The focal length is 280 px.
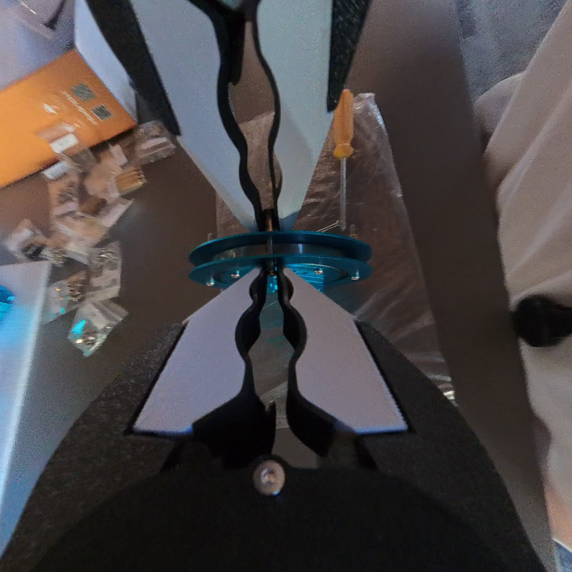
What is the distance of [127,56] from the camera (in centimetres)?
9.8

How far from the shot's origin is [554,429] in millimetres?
187

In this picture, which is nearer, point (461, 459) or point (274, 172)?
point (461, 459)

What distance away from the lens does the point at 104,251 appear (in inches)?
11.76

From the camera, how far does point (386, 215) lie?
0.26 m

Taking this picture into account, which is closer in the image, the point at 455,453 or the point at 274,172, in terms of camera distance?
the point at 455,453

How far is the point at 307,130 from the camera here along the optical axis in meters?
0.12

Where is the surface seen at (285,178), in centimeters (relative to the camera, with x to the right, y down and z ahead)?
(-0.1, -4.7, 12.7)

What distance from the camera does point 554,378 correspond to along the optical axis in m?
0.18

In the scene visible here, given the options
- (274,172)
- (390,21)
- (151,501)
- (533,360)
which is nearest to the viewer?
(151,501)

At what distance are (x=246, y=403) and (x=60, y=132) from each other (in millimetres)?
409

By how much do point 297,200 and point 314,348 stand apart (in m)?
0.08

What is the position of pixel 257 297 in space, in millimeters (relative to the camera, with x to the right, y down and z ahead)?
(-12, 5, 112)

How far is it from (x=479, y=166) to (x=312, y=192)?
0.14m

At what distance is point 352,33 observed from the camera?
0.10 meters

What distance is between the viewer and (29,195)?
1.136 feet

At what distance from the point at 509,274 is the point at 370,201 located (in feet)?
0.40

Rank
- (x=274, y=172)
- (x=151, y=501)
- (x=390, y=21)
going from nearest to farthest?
(x=151, y=501) < (x=274, y=172) < (x=390, y=21)

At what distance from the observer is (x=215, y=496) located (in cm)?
4.7

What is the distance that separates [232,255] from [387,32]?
0.33 m

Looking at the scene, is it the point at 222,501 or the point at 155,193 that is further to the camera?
the point at 155,193

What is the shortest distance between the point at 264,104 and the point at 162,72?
25.1 cm

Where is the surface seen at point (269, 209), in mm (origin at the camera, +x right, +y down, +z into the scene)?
(-9, -39, 146)
